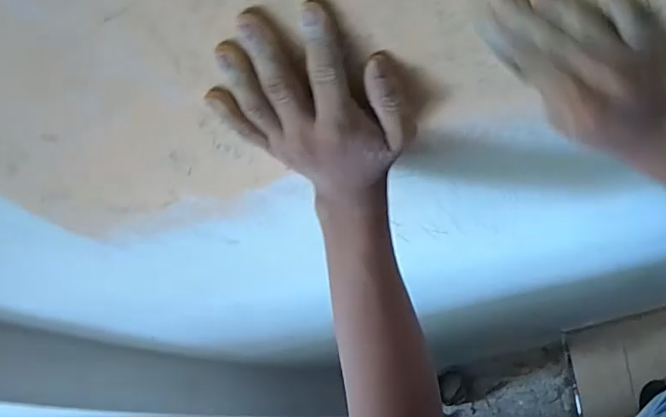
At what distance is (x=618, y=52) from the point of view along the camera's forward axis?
268mm

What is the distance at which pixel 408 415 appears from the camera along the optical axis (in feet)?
1.260

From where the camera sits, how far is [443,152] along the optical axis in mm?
420

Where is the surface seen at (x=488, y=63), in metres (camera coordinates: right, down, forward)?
(0.094, -0.094, 0.316)

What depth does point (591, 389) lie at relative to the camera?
127.3 cm

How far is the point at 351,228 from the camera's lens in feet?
1.243

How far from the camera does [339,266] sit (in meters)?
0.396

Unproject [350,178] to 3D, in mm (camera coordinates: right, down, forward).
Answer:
(11, -20, 354)

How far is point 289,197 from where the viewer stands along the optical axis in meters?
0.470

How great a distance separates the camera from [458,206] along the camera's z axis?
0.518 meters

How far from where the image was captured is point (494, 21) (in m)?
0.275
